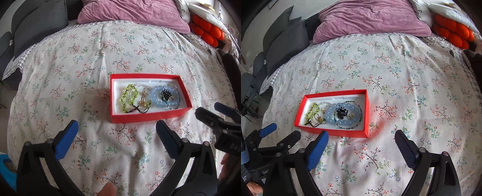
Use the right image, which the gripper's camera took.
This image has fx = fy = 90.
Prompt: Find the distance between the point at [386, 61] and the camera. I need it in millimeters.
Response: 295 mm

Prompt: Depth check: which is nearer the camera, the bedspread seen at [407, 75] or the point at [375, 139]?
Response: the point at [375, 139]

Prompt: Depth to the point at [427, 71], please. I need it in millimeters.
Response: 246 mm

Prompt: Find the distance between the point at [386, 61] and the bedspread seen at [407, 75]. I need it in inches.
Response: 3.6 in

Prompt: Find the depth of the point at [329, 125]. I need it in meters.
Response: 0.189 m

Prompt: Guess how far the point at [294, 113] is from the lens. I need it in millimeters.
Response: 265 mm

